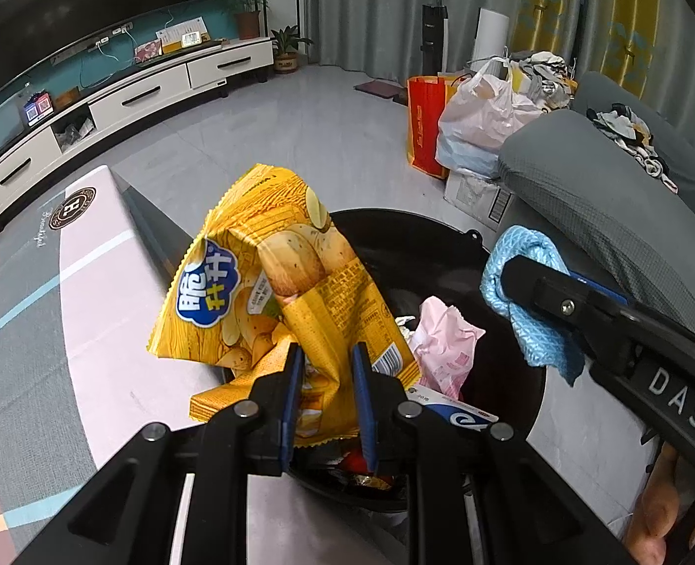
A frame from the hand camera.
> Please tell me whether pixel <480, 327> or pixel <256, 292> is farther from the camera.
pixel <480, 327>
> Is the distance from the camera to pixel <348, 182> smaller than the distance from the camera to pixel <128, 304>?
no
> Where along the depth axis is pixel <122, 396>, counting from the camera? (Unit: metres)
0.149 metres
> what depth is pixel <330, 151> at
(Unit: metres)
1.119 metres
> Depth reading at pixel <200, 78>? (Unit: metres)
1.334 metres
